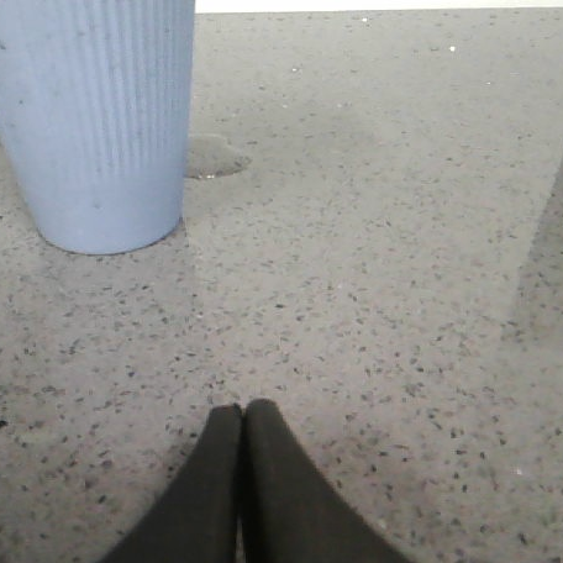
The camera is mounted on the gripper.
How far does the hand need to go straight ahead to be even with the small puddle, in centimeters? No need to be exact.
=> 20 centimeters
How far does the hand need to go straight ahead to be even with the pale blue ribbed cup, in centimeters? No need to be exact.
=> 9 centimeters
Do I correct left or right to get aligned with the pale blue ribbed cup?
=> left
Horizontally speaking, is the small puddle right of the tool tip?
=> no
